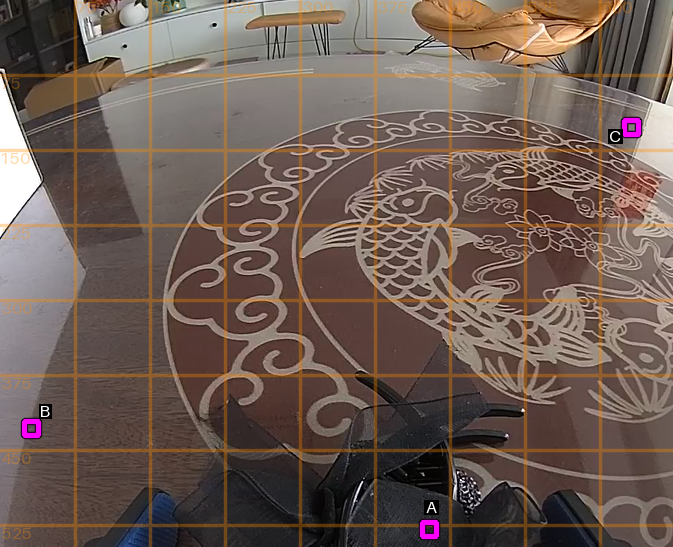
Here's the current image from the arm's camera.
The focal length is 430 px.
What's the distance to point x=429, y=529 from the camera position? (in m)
approximately 0.078 m

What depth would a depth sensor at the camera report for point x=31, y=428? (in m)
approximately 0.128 m

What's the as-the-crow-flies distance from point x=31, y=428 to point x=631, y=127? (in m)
approximately 0.510 m

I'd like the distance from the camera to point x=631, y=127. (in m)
approximately 0.346 m

